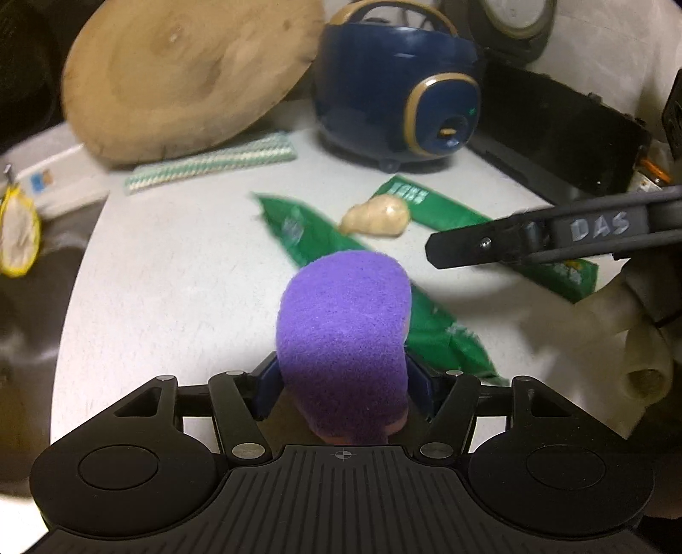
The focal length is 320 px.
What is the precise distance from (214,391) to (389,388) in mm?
69

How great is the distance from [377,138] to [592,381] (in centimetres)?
32.0

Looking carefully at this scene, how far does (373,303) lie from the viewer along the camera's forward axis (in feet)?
0.46

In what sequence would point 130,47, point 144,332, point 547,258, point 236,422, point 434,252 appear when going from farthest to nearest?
point 130,47
point 144,332
point 434,252
point 547,258
point 236,422

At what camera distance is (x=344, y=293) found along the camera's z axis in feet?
0.47

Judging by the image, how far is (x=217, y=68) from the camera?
0.33 metres

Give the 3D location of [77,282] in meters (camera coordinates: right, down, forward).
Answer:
(-0.248, 0.000, 0.224)

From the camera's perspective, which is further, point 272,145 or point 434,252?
point 272,145

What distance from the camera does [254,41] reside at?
327 millimetres

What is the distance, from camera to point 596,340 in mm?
206

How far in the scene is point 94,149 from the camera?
0.33m

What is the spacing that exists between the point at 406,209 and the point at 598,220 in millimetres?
194

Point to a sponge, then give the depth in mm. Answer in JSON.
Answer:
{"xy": [345, 324], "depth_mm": 134}

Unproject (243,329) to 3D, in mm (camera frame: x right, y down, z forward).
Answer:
(-66, 31, 205)

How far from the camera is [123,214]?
0.996ft

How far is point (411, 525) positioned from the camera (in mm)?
41

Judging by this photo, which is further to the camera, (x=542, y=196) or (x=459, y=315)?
(x=542, y=196)

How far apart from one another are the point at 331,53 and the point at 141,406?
0.37m
